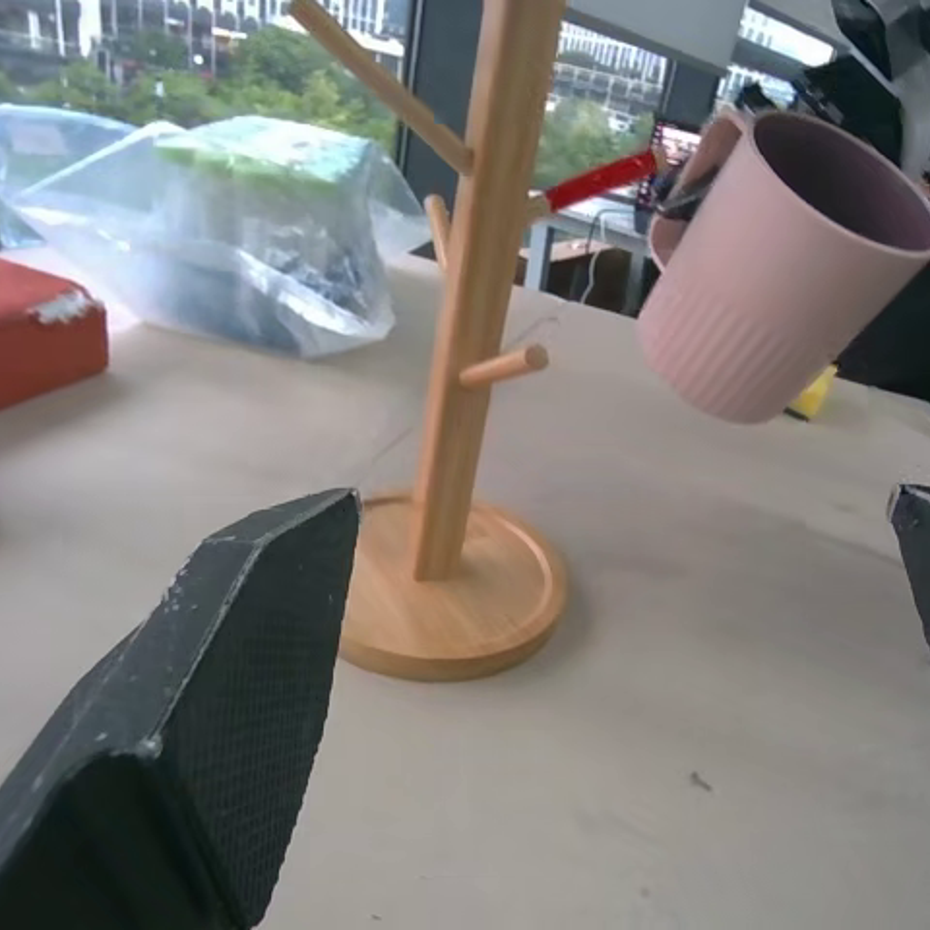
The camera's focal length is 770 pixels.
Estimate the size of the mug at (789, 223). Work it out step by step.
True size ~ 12.0 cm
Endpoints: (650, 366), (866, 146)
Apparent size = sqrt((866 - 650)**2 + (366 - 146)**2) = 308 px
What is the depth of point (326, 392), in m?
0.506
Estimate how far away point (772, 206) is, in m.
0.268
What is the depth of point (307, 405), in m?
0.482
